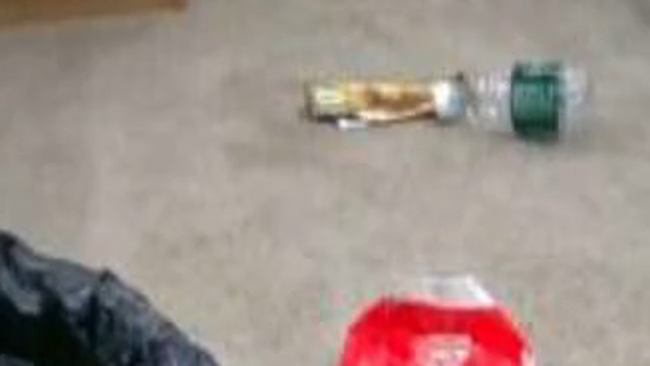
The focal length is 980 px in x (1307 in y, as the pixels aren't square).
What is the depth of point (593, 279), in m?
0.905
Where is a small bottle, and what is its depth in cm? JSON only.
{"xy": [533, 100], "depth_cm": 110.2}
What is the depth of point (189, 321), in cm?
88.6
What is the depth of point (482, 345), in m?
0.766
